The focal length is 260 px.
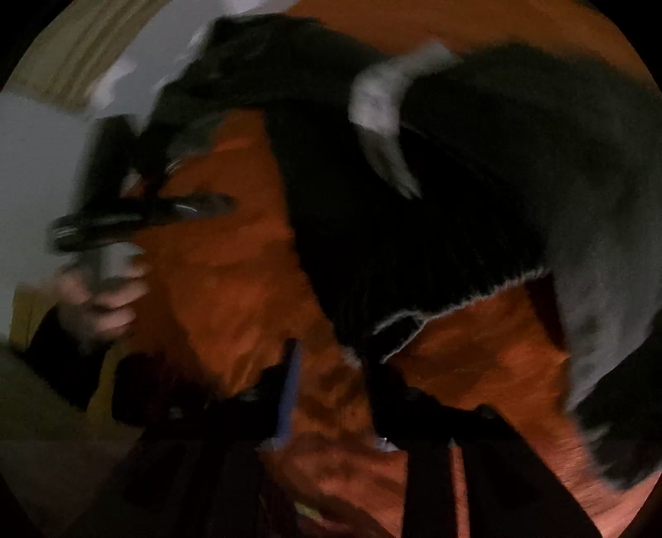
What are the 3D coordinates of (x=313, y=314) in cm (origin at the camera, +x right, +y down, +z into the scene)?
(-1.2, 2.6, 19.2)

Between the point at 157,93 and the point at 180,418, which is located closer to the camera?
the point at 180,418

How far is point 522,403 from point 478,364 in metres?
0.042

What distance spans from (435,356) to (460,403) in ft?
0.114

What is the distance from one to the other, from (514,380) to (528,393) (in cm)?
1.4

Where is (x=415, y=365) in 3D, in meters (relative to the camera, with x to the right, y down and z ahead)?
(0.054, 0.053, 0.148)

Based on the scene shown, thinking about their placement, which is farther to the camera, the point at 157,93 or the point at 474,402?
the point at 157,93

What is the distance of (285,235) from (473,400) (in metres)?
0.195

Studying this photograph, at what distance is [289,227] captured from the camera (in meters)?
0.222

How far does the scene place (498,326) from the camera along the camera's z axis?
0.413 feet

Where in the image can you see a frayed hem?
[473,300]

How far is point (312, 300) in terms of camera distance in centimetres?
19.5

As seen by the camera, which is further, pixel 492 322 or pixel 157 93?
pixel 157 93

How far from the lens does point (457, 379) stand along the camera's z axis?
5.20 inches

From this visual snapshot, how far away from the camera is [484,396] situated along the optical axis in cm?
12.1

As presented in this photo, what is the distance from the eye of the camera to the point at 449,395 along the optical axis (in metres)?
0.132

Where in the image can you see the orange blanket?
[232, 269]

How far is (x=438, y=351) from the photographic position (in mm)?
142

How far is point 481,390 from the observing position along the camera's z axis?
0.123 meters
